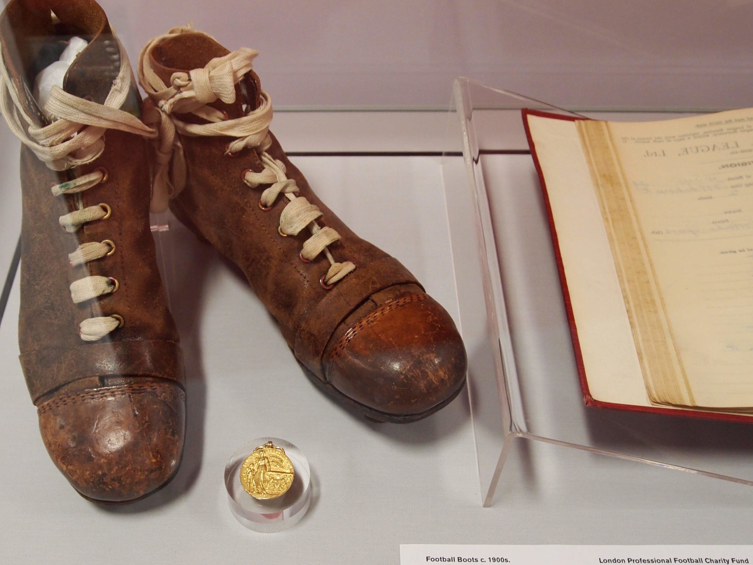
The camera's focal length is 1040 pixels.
Prompt: Can you tell how far the brown leather football boot located at [88, 253] is from the camera? (in inches) Roughly is fine. Format: JSON
Response: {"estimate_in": 24}

